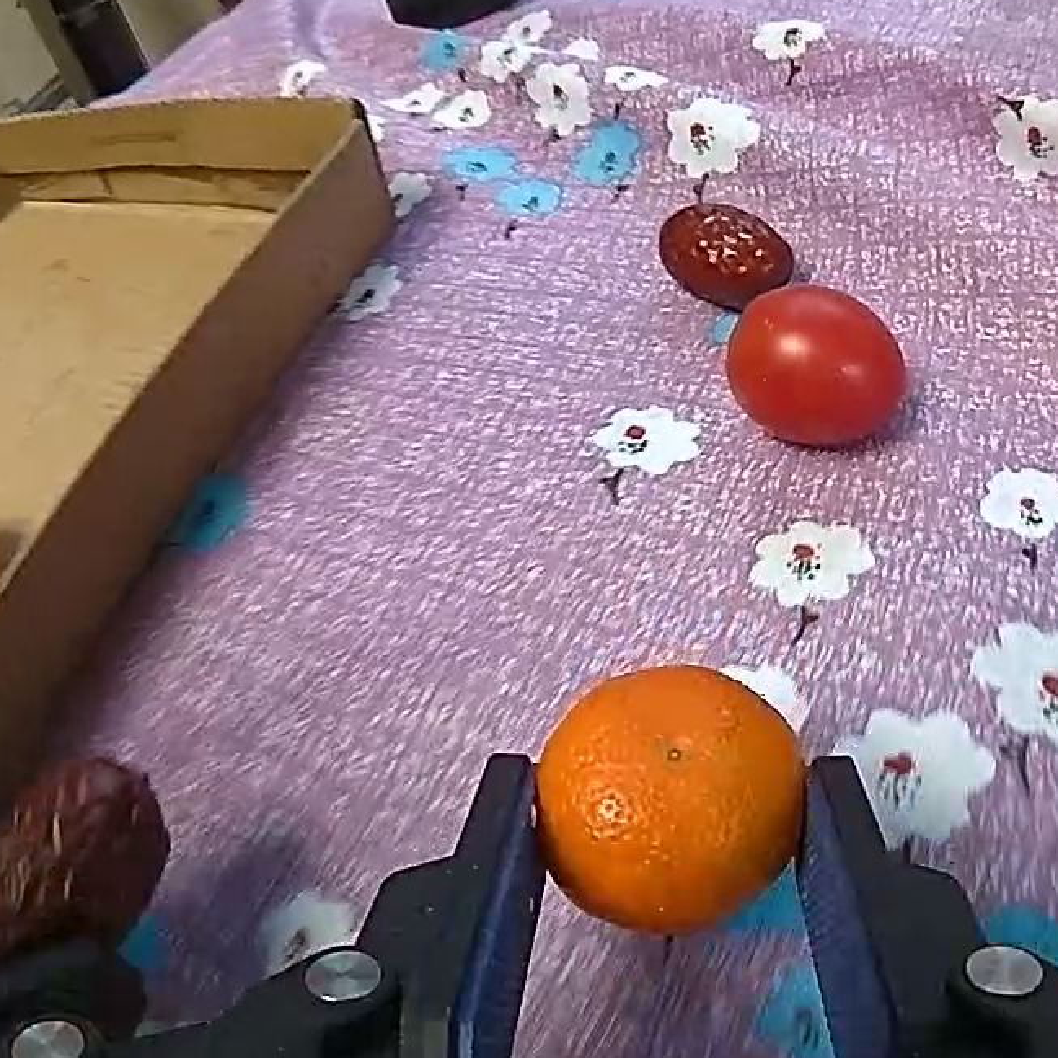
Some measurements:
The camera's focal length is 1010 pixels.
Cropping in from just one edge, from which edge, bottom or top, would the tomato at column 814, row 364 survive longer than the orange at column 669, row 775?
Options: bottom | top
bottom
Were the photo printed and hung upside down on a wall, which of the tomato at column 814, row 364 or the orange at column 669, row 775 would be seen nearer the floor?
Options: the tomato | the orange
the tomato
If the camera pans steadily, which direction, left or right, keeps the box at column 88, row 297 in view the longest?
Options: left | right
left
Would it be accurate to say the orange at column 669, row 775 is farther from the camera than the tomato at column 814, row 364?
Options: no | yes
no
